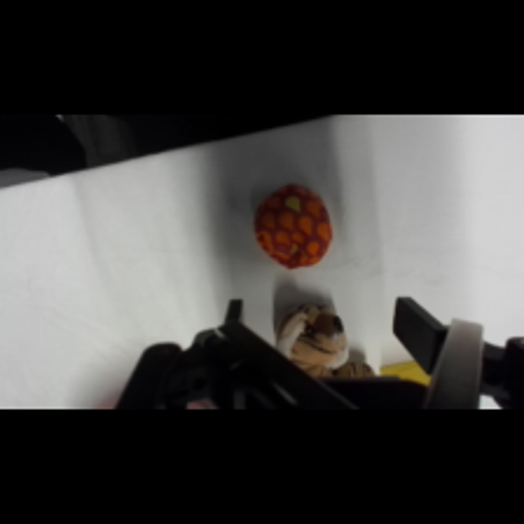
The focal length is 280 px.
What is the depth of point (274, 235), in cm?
22.2
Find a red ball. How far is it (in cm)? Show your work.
Location: (293, 225)
Edges: (293, 185), (293, 267)
Size in the image = 267 − 185 = 82 px
True size ≈ 6.6 cm
Distance from the camera = focal length × true size / size in the image = 280 × 6.6 / 82 = 22.5 cm
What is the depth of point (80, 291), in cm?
26.4
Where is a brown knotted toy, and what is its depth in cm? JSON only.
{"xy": [312, 335], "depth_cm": 23.0}
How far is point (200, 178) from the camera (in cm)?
24.9
